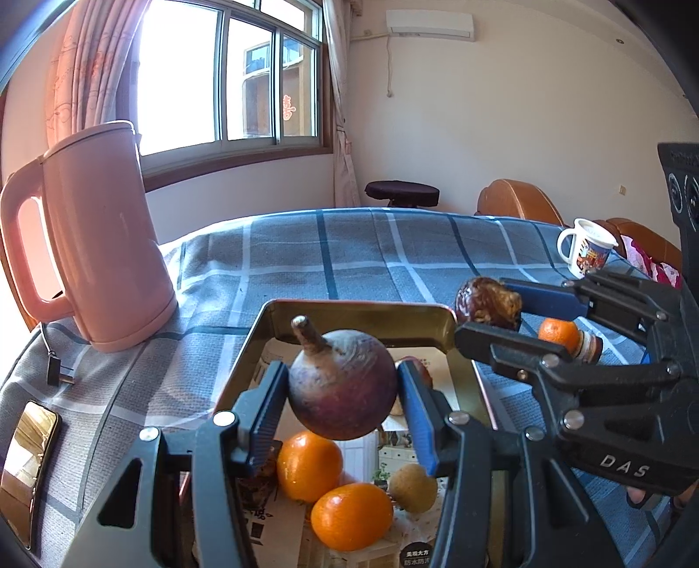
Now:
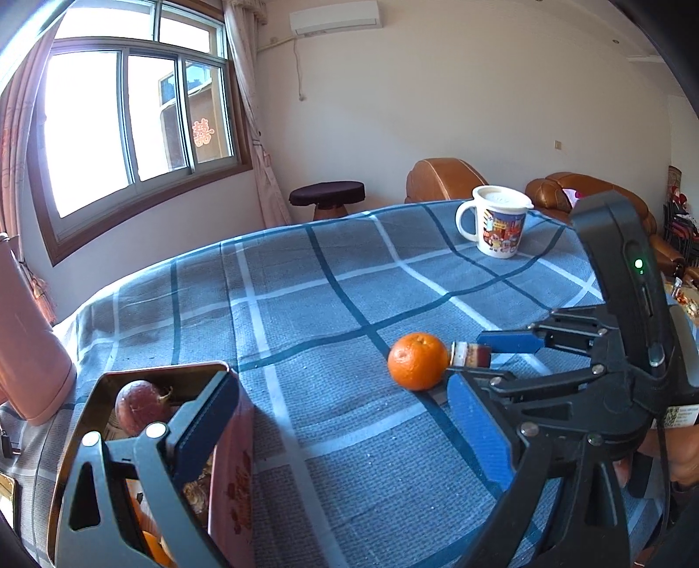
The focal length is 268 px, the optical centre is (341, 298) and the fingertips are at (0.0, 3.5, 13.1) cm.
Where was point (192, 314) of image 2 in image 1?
[346, 266]
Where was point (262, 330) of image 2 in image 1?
[428, 293]
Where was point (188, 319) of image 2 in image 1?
[342, 270]
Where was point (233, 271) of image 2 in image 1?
[385, 237]
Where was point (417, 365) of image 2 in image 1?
[565, 336]
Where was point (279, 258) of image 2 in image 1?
[427, 236]
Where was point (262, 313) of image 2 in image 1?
[423, 279]
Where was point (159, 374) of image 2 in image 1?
[366, 309]
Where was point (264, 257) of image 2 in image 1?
[413, 231]
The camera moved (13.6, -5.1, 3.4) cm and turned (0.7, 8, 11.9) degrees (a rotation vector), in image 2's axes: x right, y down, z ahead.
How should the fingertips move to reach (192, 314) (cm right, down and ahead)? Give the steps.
In image 1: (346, 266)
Lens distortion: too large to triangulate
Depth ≈ 29.3 cm
Right of the camera ≈ -18.4 cm
Down from the camera ≈ 1.9 cm
From the fingertips = (right, down, depth) - fingertips = (-18.4, 1.9, 29.3) - (0.0, 3.5, 13.1) = (-18.4, -1.6, 16.2) cm
Would the fingertips close on that exact spot? no
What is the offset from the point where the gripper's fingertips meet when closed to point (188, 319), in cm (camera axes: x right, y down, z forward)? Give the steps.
In image 1: (342, 270)
Lens distortion: too large to triangulate
Depth ≈ 28.9 cm
Right of the camera ≈ -18.7 cm
Down from the camera ≈ 2.5 cm
From the fingertips = (right, down, depth) - fingertips = (-18.7, 2.5, 28.9) - (0.0, 3.5, 13.1) = (-18.7, -1.0, 15.8) cm
Would the fingertips close on that exact spot? no
